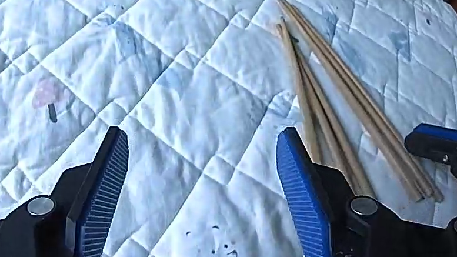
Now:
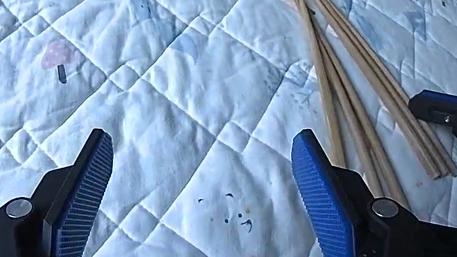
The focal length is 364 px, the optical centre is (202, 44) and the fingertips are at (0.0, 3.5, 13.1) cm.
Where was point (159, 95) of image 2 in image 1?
[146, 132]
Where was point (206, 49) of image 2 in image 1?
[191, 83]
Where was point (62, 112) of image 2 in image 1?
[54, 151]
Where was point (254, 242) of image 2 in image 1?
out of view
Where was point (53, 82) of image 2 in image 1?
[45, 121]
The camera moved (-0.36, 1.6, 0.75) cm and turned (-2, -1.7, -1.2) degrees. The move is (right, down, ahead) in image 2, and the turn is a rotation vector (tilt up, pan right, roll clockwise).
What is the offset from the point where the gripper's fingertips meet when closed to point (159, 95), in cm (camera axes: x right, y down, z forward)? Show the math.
Same point in image 1: (146, 132)
Lens distortion: too large to triangulate
Estimated depth: about 22.0 cm
Right of the camera = (x - centre x) * depth / focal length = (159 - 202) * 22.0 / 364 = -2.6 cm
Down from the camera = (y - centre y) * depth / focal length = (95 - 44) * 22.0 / 364 = 3.1 cm
From the fingertips = (right, down, depth) - fingertips = (-2.6, 3.1, 22.0) - (0.0, 3.5, 13.1) = (-2.6, -0.4, 8.9) cm
Between the fingers? no
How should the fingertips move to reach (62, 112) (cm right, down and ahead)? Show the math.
Same point in image 1: (54, 151)
Lens distortion: too large to triangulate
Estimated depth: about 19.5 cm
Right of the camera: about -8.0 cm
Down from the camera: about 3.9 cm
From the fingertips = (right, down, depth) - fingertips = (-8.0, 3.9, 19.5) - (0.0, 3.5, 13.1) = (-8.0, 0.4, 6.4) cm
Between the fingers? no
